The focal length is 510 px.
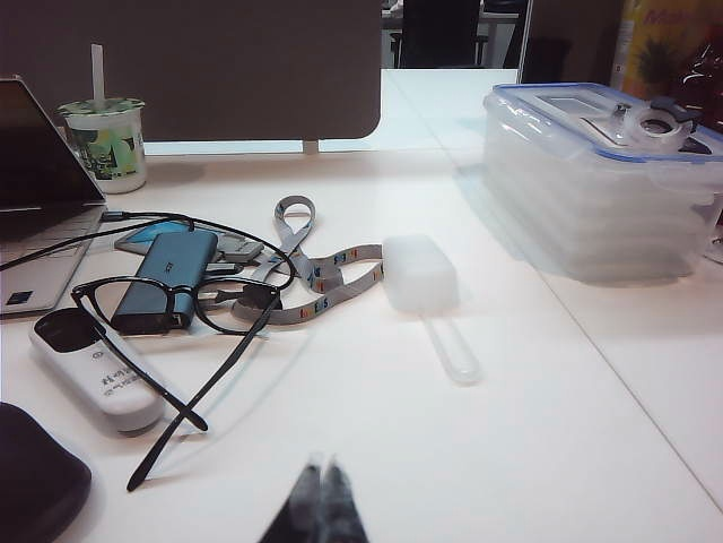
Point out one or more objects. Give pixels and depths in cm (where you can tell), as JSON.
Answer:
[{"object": "power bank", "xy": [167, 277]}, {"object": "plastic box", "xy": [598, 181], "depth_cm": 41.2}, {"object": "lanyard", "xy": [315, 273], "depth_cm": 42.6}]

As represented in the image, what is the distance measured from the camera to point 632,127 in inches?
16.88

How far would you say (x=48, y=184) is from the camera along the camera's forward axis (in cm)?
51.4

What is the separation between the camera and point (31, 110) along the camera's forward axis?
41.4cm

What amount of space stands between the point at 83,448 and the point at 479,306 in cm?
28.4

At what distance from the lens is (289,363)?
347 millimetres

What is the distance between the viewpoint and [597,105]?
53.2cm

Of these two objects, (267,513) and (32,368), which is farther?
(32,368)

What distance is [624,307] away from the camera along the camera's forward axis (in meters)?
0.410

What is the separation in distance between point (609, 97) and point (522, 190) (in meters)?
0.148

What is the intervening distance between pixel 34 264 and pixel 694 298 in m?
0.557

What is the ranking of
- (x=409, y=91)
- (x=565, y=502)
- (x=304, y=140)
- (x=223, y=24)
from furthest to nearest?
(x=409, y=91) > (x=304, y=140) > (x=223, y=24) > (x=565, y=502)

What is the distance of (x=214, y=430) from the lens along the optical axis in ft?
0.968

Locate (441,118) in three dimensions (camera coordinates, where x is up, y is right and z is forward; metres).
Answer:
(0.277, 0.133, 0.940)

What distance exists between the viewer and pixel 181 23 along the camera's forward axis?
642 millimetres

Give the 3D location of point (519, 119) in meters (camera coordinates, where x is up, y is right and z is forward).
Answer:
(0.152, 0.153, 0.521)

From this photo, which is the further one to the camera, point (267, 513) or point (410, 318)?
point (410, 318)

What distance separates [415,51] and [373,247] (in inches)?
122.66
